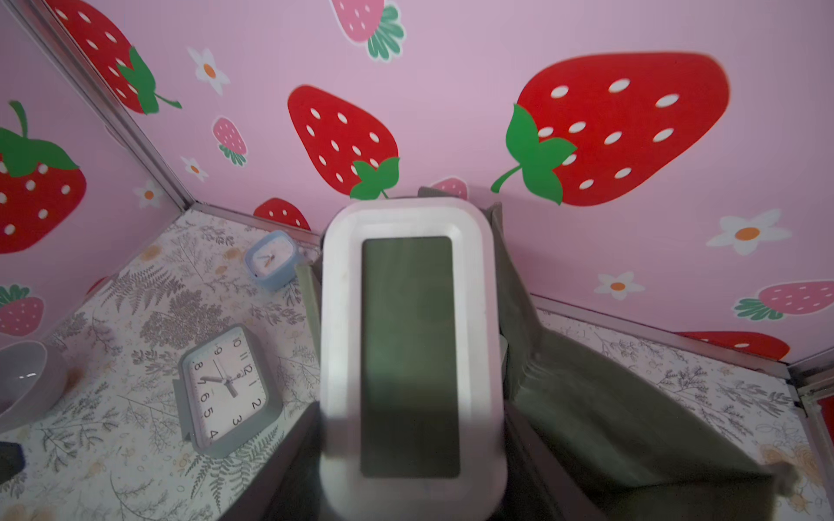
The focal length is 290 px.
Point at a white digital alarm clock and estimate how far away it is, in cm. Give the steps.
Position in the image: (395, 297)
Edge pixels: (321, 359), (500, 359)
Span in pixels = 500 − 321 = 179 px
Actual span ≈ 4.8 cm
Depth = focal length × actual span ÷ span in pixels = 290 × 4.8 ÷ 179 = 7.8 cm
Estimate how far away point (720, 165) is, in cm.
29.3
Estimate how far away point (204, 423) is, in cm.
38.1
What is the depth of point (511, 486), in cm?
6.3
